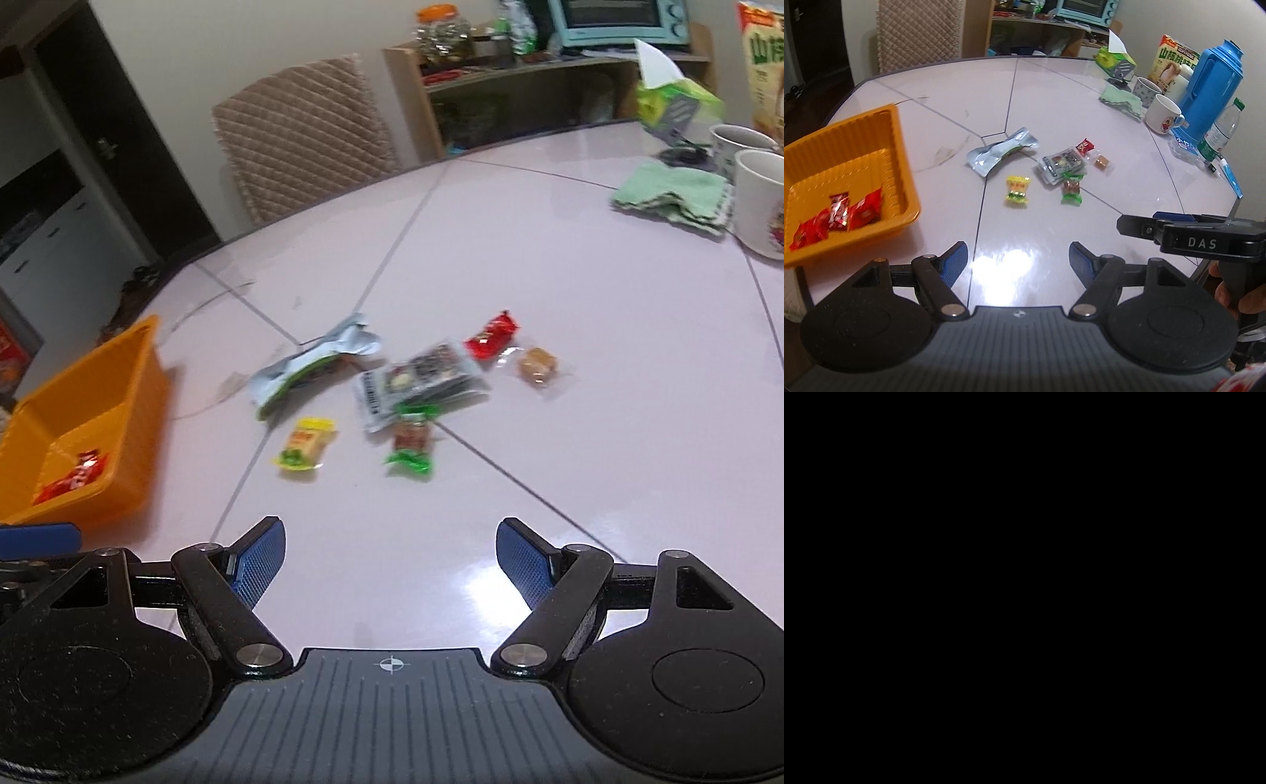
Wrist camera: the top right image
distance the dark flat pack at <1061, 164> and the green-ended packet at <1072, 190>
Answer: 4.4 cm
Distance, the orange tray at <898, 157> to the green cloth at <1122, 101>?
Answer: 52.9 cm
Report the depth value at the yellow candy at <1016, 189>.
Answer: 30.6 cm
